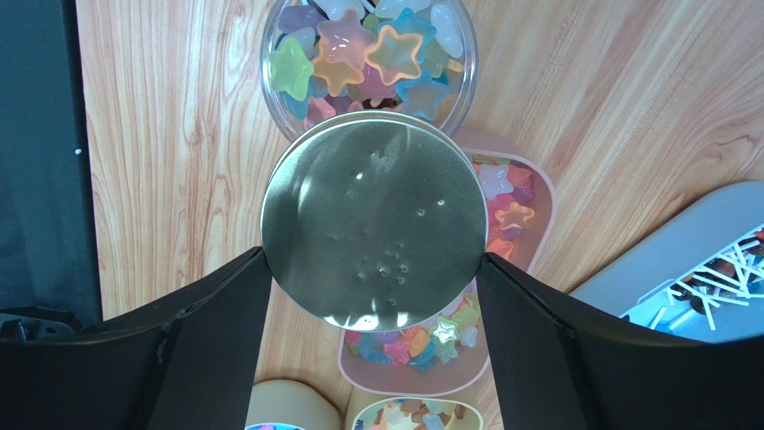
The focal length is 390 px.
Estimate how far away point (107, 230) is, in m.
0.246
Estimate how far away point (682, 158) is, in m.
0.233
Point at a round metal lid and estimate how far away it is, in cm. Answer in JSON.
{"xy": [374, 233], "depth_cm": 13.2}
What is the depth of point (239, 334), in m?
0.108
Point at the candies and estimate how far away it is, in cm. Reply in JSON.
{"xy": [395, 54], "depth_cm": 14.2}
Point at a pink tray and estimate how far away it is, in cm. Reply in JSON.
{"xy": [545, 215], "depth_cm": 21.9}
